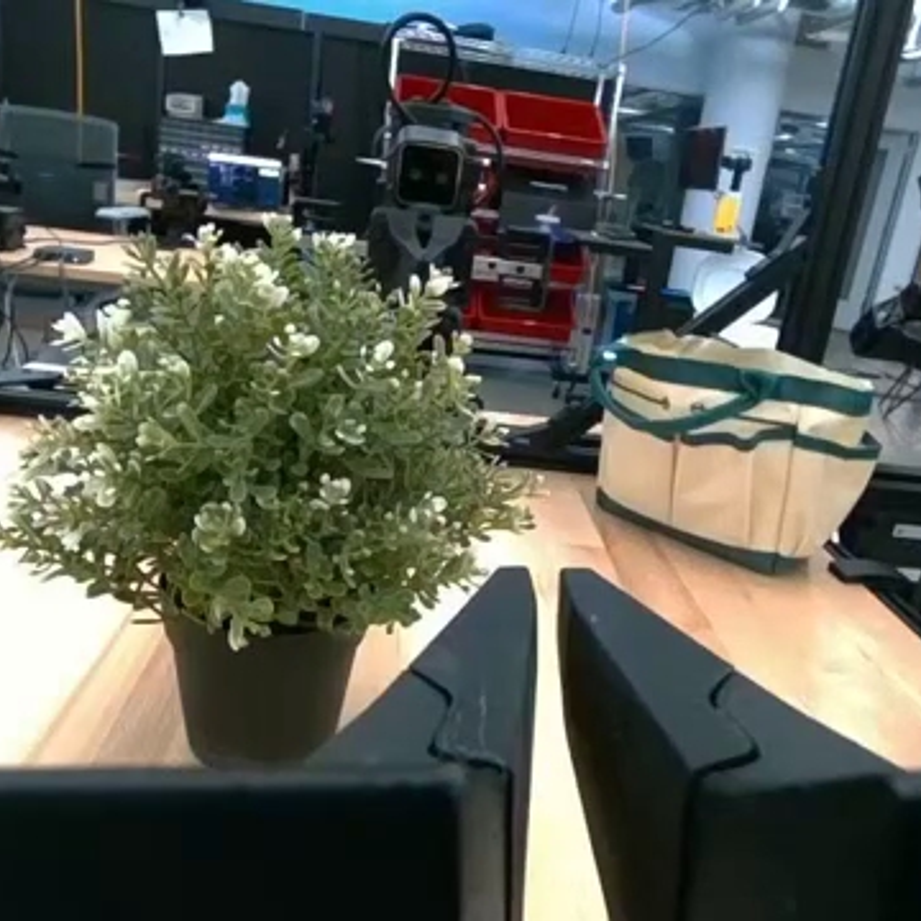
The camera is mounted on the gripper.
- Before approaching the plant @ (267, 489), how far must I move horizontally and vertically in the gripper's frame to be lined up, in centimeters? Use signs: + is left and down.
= [+7.4, +3.7]
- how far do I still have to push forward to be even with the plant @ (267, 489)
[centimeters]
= 13.8
